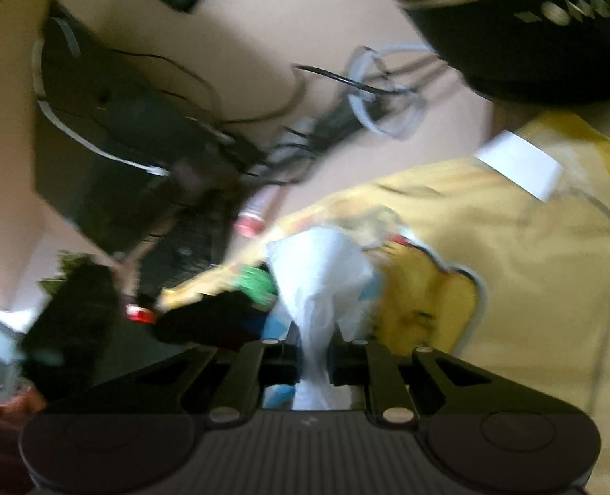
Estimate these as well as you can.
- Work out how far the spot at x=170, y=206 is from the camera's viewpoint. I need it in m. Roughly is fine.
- 0.50 m.
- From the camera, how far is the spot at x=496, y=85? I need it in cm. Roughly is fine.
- 16 cm.
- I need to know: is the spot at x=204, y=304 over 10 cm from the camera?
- Yes
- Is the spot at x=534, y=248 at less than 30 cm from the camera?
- Yes
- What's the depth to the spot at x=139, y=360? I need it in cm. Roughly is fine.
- Depth: 16 cm.
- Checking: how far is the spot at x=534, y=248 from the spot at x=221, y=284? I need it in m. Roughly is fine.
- I'd say 0.38 m.
